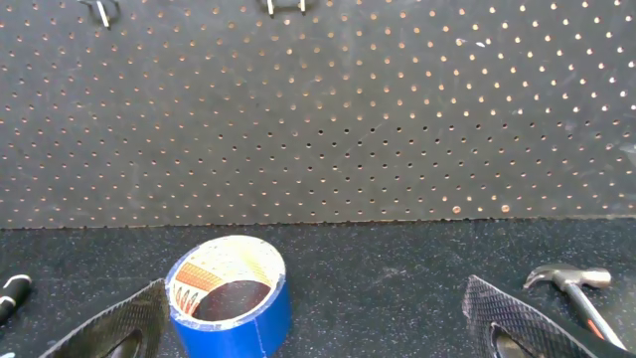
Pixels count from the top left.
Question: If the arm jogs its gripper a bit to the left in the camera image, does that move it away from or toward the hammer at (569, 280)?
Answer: away from

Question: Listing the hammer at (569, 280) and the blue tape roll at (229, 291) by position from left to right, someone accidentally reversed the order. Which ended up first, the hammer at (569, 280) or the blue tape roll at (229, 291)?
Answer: the hammer

